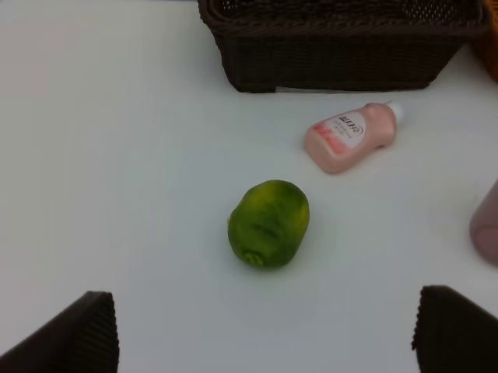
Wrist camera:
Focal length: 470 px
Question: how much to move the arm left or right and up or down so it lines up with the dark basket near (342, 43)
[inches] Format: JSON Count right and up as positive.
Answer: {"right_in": 3.2, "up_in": 1.1}

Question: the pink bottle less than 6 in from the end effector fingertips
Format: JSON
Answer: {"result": false}

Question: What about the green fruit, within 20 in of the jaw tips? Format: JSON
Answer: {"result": true}

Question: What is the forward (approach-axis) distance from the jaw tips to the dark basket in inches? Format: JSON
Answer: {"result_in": 14.2}

